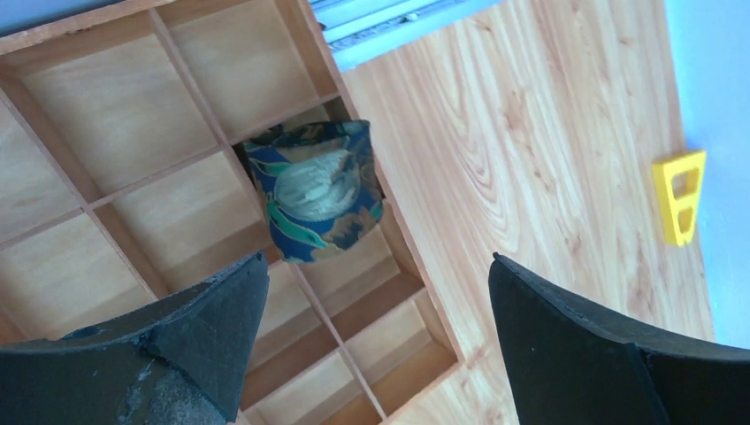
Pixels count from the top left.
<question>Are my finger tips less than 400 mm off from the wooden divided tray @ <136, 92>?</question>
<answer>Yes.</answer>
